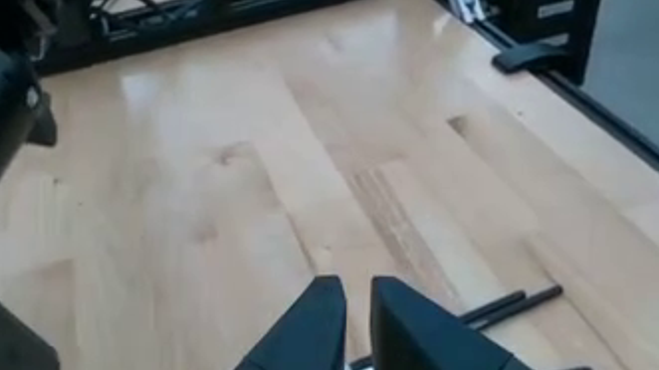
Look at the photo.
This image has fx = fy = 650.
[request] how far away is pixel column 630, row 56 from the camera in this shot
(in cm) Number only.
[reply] 222.9
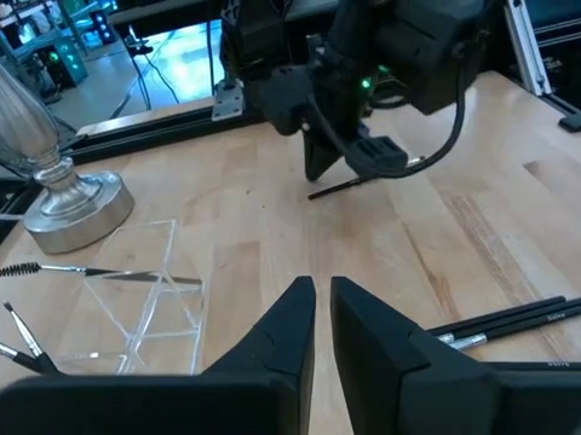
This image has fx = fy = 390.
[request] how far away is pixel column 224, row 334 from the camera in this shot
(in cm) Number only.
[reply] 31.7
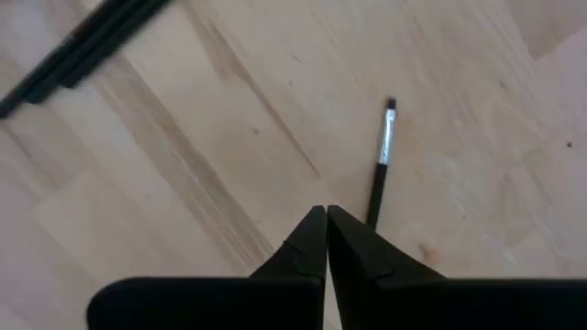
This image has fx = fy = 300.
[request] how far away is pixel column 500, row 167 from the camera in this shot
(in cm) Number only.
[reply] 17.8
